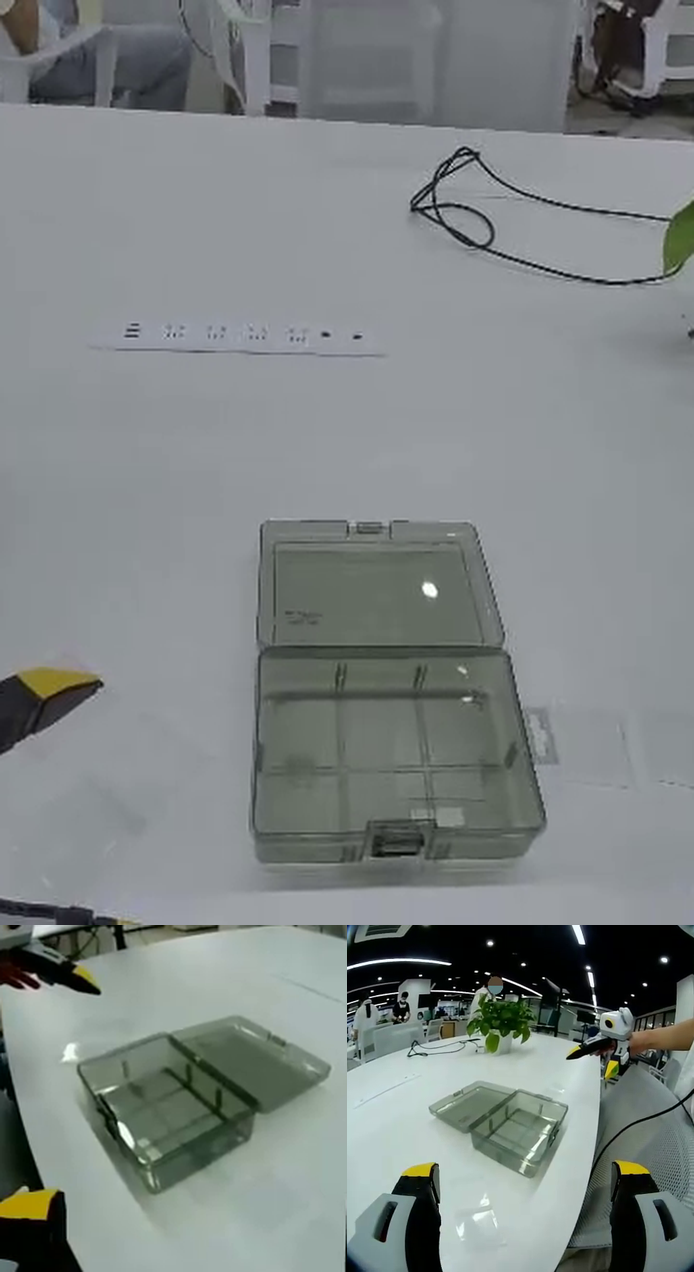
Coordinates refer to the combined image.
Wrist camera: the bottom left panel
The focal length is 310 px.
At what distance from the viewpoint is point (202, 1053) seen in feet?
1.15

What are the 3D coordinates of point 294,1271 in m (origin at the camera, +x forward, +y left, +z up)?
(0.183, -0.081, -0.127)

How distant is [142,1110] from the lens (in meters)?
0.33

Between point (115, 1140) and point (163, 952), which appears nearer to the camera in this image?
point (115, 1140)

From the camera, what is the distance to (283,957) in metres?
0.73

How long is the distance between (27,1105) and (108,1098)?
10.5 cm

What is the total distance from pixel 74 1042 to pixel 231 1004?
0.27 m

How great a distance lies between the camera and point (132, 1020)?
1.600 feet

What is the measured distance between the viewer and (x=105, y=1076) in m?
0.34

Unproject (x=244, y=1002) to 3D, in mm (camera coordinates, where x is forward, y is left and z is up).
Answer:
(516, -125, 169)

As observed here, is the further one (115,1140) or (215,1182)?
(115,1140)

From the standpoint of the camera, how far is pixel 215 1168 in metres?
0.26

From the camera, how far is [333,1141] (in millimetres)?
267

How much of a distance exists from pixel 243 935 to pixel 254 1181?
968mm

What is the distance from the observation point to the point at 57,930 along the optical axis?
2.544 feet

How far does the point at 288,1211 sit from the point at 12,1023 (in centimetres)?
55.6

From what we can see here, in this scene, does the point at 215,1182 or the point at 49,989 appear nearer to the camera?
the point at 215,1182
